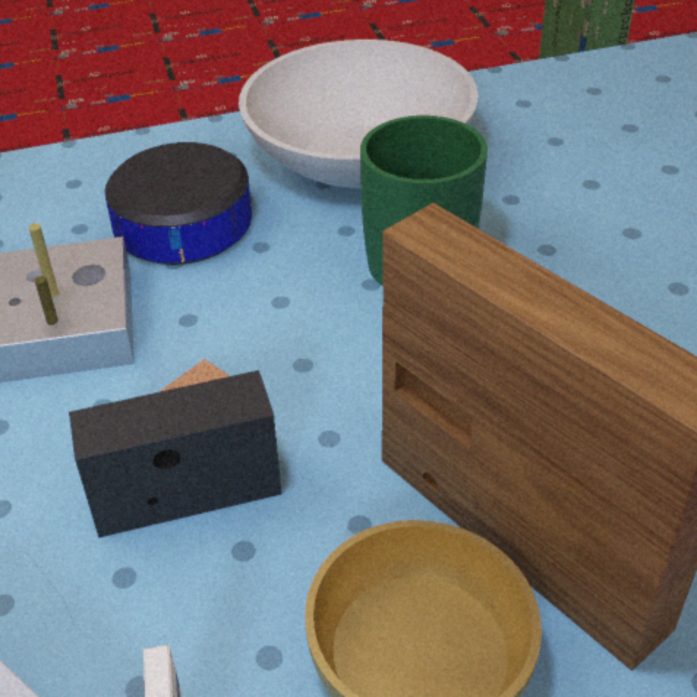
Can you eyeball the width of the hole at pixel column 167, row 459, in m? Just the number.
0.012
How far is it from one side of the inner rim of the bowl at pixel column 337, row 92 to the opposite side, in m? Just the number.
0.138
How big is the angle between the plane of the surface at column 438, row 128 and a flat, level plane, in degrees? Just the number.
89
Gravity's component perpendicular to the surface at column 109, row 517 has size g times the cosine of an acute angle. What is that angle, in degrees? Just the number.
90
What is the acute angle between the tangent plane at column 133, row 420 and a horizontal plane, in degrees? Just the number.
0
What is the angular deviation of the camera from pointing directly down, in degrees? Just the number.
47
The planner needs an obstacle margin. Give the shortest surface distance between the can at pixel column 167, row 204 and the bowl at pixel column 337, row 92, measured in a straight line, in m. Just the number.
0.015
